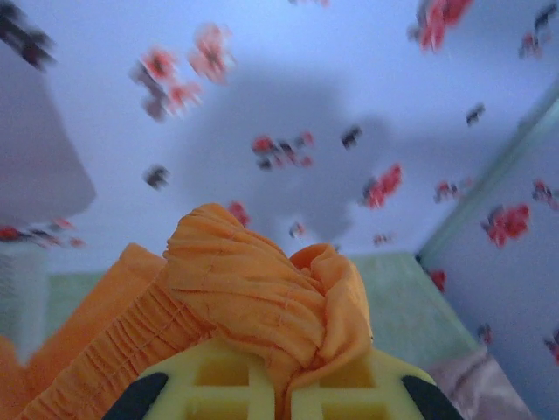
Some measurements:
please estimate depth for the spot at pixel <400, 20>
(Unit: inches) Answer in a sentence. The camera is 19.1 inches from the spot at pixel <400, 20>.
Of the spot at pixel <465, 370> and the spot at pixel <136, 408>, which has the smaller depth? Answer in a sentence. The spot at pixel <136, 408> is nearer.
what is distance of the spot at pixel <479, 385> to the camera
(Unit: inches) Answer in a sentence. The depth is 24.9 inches.
In terms of distance to the camera, which is greater: the spot at pixel <482, 369> or the spot at pixel <467, 237>? Answer in a sentence. The spot at pixel <467, 237> is the farther one.
How far is it from the spot at pixel <136, 408> over to the spot at pixel <479, 385> (inches)? Tell me briefly. Estimated: 29.9 inches.
distance camera the spot at pixel <244, 225>
(Unit: inches) Answer in a sentence. It's roughly 26.3 inches from the lens.
